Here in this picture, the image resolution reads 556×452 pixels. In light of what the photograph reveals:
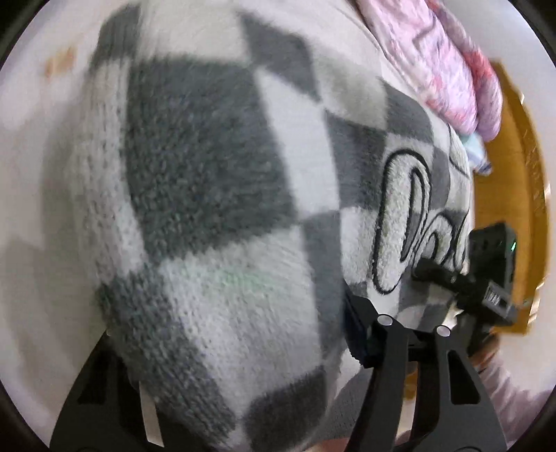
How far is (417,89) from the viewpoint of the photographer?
0.37 metres
